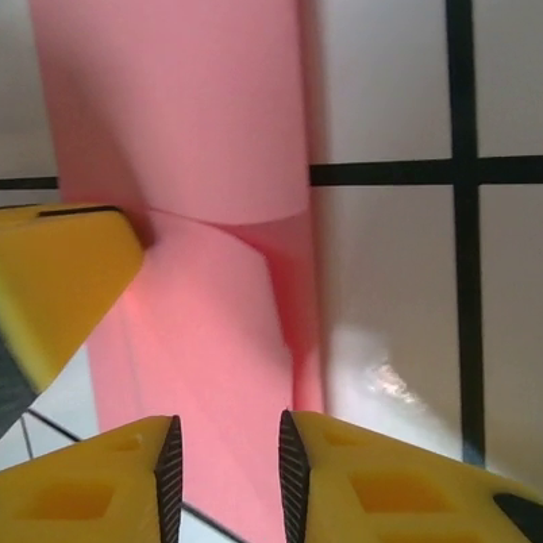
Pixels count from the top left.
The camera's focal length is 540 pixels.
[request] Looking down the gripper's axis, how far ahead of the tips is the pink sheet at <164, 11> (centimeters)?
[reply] 5.6 centimeters more.
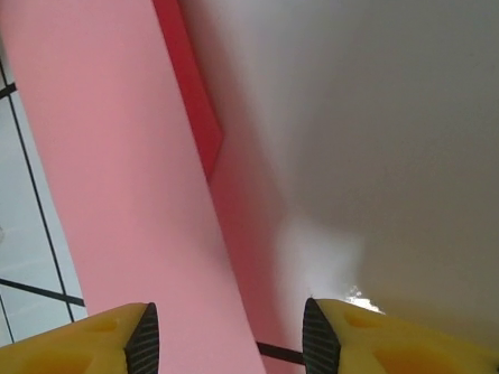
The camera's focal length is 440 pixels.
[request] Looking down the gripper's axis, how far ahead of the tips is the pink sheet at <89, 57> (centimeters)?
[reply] 7.9 centimeters more.
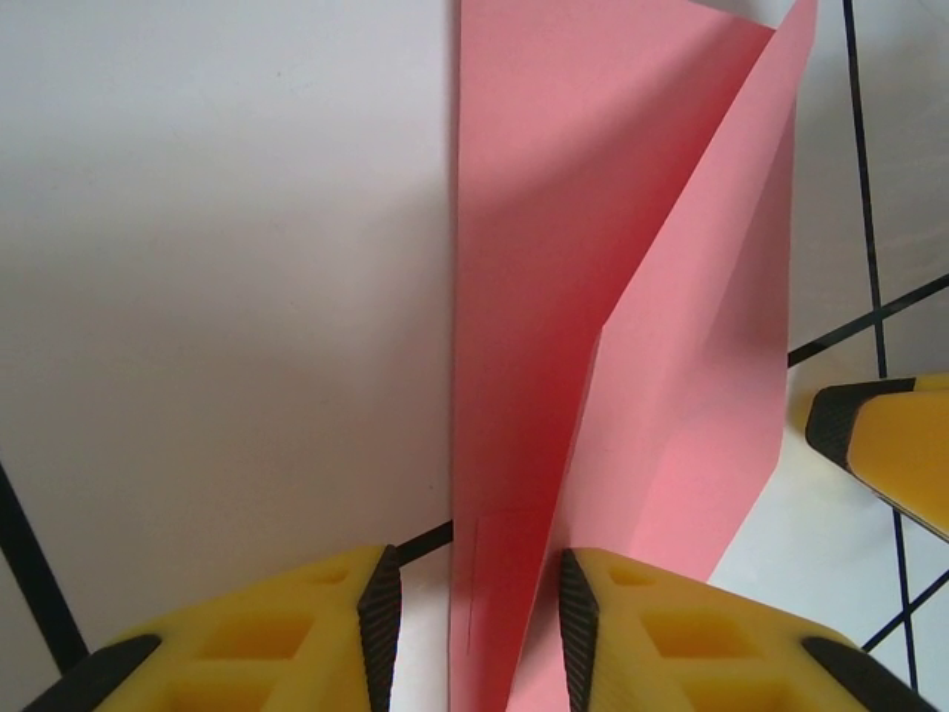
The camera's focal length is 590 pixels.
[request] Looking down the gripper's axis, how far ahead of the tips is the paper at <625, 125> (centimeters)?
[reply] 5.9 centimeters more.
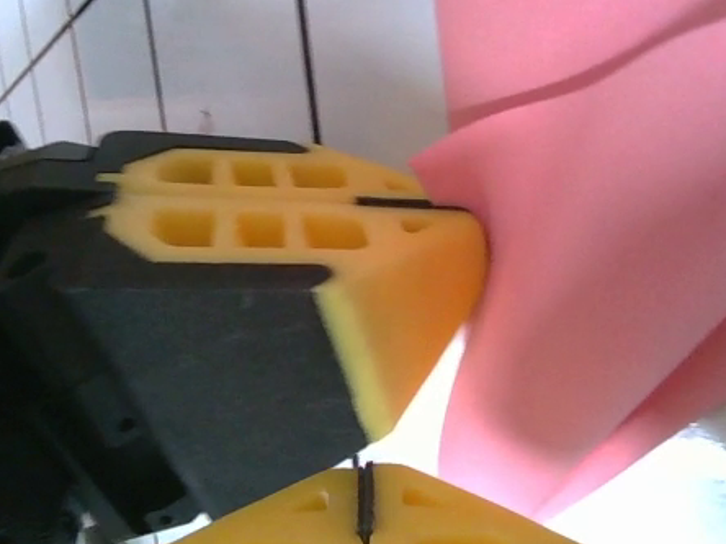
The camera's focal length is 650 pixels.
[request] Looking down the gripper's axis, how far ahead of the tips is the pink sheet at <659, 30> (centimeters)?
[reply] 2.7 centimeters more.
